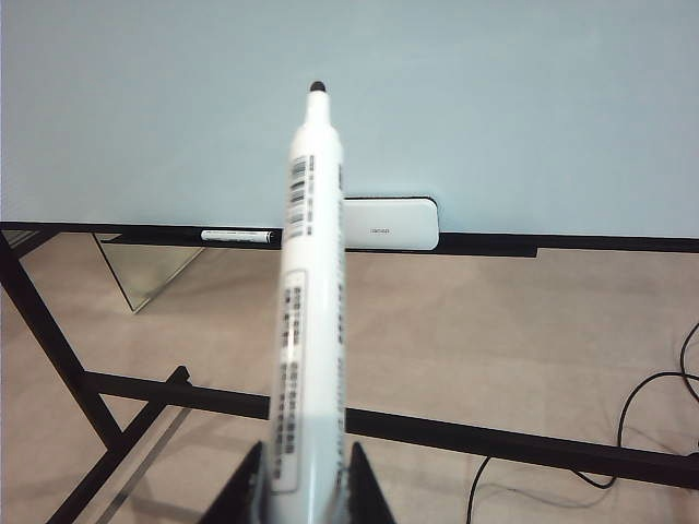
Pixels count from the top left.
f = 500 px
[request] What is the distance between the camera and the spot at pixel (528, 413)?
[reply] 46.6 in
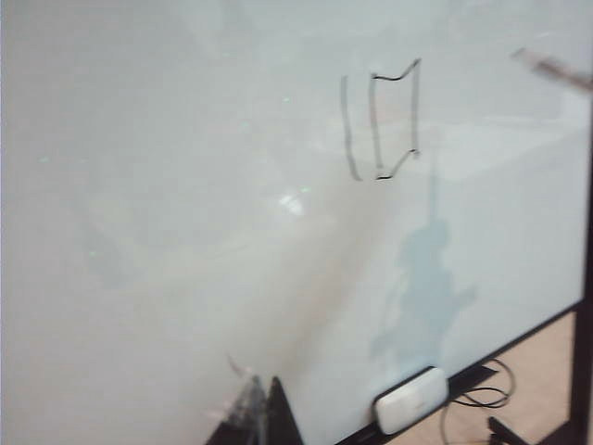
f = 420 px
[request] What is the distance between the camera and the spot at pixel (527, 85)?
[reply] 24.8 in
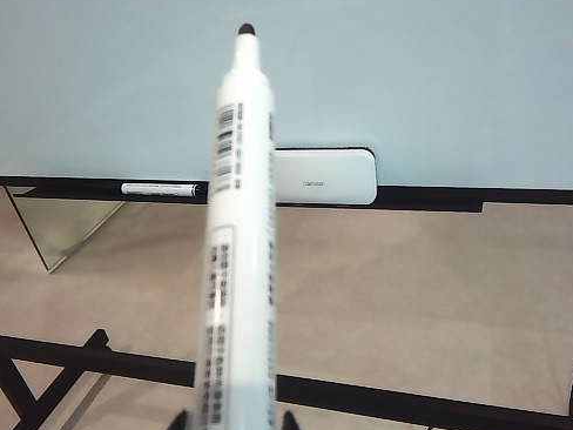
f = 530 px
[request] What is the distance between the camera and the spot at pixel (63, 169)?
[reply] 28.8 in
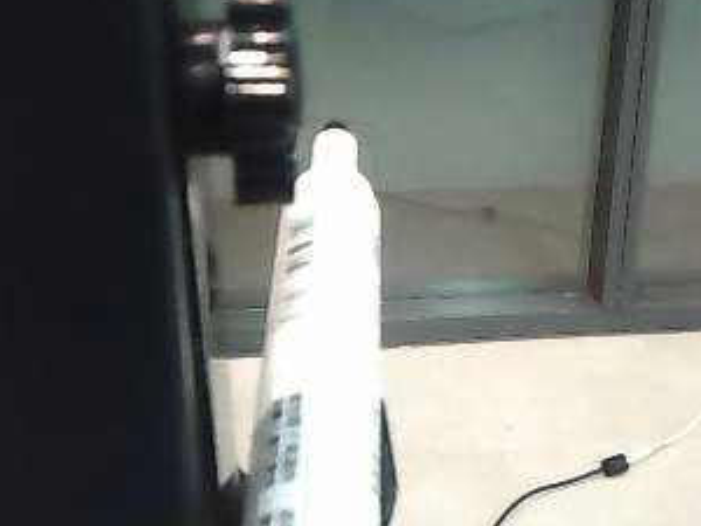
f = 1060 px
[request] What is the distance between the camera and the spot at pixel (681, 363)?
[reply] 69.3 in
